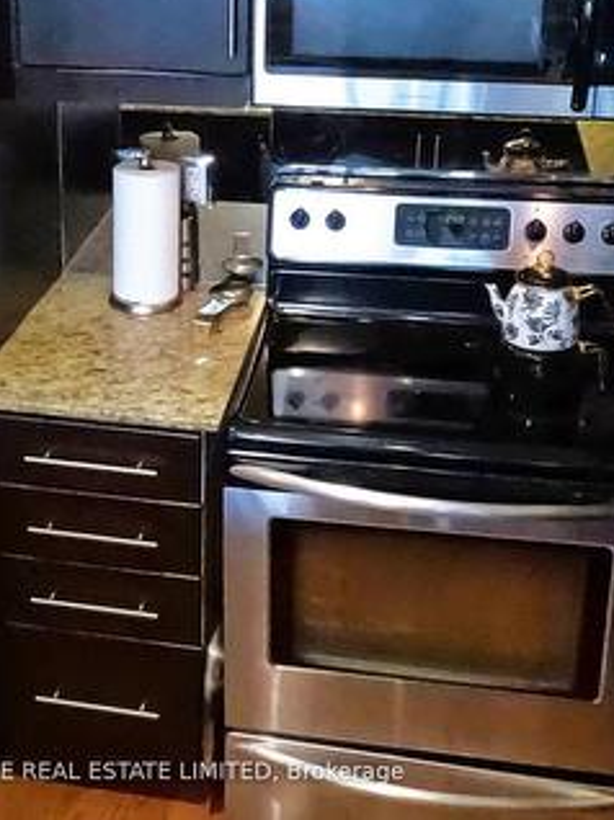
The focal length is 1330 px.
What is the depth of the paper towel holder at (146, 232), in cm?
233.4
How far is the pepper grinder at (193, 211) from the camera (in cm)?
237.5
